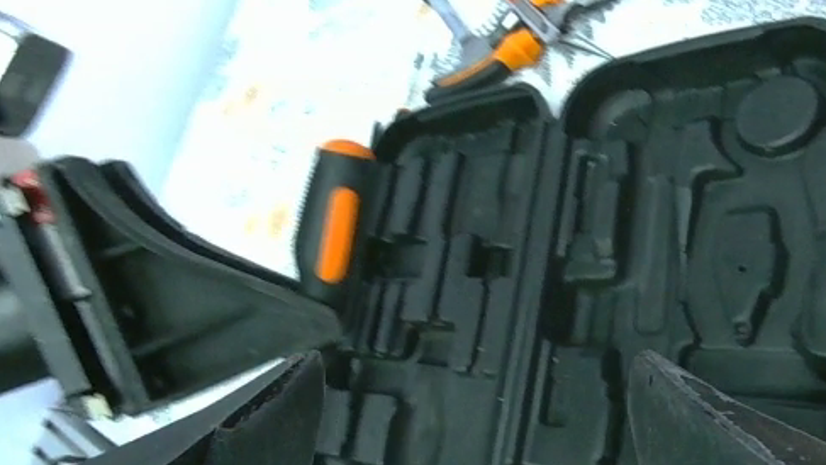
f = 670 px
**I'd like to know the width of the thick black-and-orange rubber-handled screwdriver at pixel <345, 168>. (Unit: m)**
Something like 0.03 m.

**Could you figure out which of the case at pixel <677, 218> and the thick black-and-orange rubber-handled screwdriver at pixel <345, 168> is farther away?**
The case is the more distant one.

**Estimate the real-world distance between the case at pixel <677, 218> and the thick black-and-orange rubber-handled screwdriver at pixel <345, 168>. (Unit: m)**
Somewhere around 0.15 m.

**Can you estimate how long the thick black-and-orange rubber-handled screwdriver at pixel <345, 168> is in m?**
close to 0.07 m

